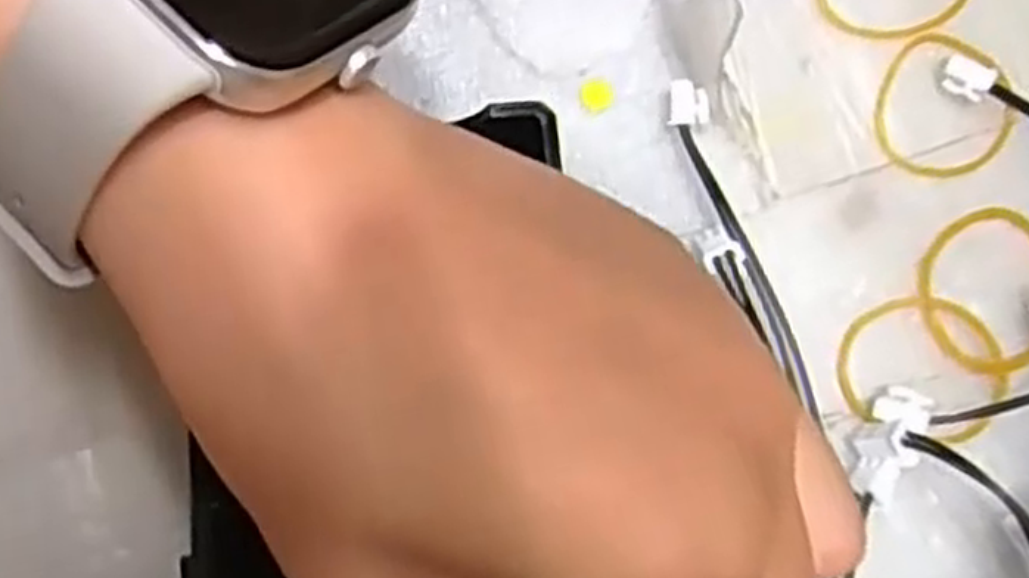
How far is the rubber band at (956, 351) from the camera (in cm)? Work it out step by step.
Endpoints: (834, 372), (1028, 340)
True span ≈ 3.8 cm
Apparent span = √((1028 − 834)² + (372 − 340)²) = 197 px
Focal length ≈ 1110 px
Depth = focal length × true span / apparent span = 1110 × 3.8 / 197 = 21.4 cm
